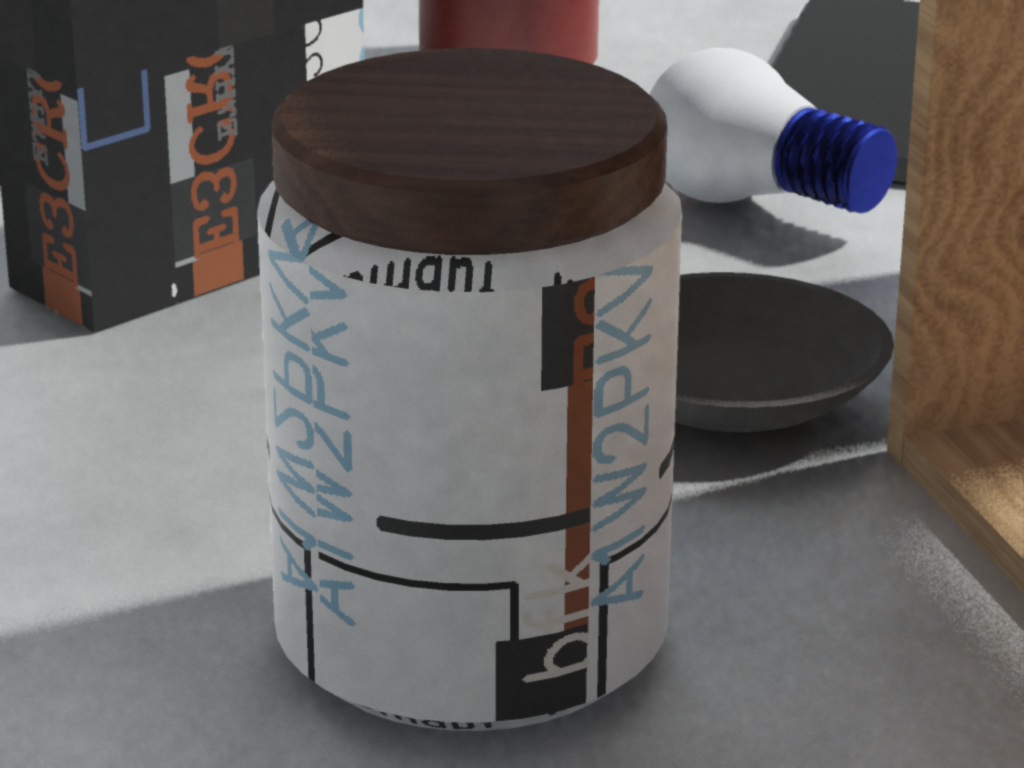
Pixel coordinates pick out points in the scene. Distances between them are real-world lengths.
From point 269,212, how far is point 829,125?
275 mm

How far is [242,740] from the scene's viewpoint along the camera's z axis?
538 mm

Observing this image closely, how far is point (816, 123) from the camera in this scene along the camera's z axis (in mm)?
757

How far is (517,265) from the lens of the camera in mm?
494

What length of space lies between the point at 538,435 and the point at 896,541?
136 mm

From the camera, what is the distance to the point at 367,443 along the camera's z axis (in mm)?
510

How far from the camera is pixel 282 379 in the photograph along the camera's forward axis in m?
0.52

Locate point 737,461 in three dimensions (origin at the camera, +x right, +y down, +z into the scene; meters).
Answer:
(0.054, 0.019, 0.646)

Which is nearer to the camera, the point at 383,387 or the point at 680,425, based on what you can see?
the point at 383,387

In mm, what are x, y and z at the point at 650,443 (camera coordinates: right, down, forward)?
(27, 12, 528)

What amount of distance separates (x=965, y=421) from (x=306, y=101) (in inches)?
7.98

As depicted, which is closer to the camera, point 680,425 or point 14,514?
point 14,514

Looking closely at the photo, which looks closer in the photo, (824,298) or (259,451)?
(259,451)

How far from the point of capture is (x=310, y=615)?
53.9 cm

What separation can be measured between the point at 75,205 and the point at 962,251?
9.09 inches

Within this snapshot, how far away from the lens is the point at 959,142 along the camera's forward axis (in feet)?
2.00

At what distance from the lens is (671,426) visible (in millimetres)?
540
